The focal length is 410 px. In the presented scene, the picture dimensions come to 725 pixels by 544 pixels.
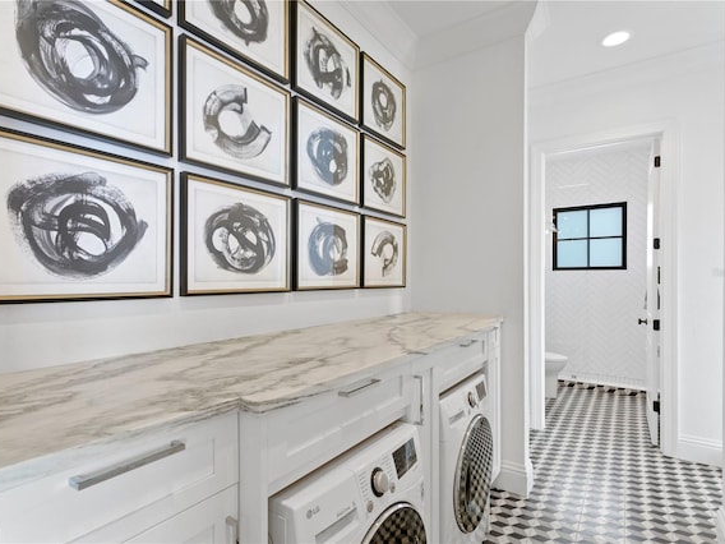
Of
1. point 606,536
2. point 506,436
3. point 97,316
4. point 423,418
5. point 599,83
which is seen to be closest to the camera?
point 97,316

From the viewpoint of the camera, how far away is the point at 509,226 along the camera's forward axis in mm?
2375

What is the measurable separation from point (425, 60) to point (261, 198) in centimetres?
168

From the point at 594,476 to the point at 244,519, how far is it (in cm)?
237

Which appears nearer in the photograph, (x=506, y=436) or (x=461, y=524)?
(x=461, y=524)

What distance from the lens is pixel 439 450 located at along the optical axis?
1.48m

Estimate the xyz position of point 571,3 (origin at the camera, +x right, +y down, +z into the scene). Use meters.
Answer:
(1.16, -1.49, 2.34)

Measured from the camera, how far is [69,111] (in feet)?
3.42

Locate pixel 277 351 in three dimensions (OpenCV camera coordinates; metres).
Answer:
(-0.27, 0.25, 1.29)

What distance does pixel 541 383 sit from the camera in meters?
3.21

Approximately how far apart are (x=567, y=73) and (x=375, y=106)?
1.74 metres

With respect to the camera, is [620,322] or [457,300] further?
[620,322]

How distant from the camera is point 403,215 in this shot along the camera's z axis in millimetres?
2627

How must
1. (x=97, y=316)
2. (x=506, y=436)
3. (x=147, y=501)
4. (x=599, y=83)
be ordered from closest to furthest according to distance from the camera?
(x=147, y=501) → (x=97, y=316) → (x=506, y=436) → (x=599, y=83)

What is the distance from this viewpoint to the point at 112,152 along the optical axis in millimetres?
1146

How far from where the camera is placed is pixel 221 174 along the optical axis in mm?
1477

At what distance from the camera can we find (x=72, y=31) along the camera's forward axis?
3.43 ft

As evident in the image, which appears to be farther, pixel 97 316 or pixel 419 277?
pixel 419 277

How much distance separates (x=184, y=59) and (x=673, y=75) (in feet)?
10.4

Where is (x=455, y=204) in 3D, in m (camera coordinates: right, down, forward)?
(0.57, -0.41, 2.57)

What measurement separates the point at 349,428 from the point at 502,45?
2.30 meters

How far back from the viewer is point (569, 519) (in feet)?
6.66

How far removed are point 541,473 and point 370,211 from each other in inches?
73.3
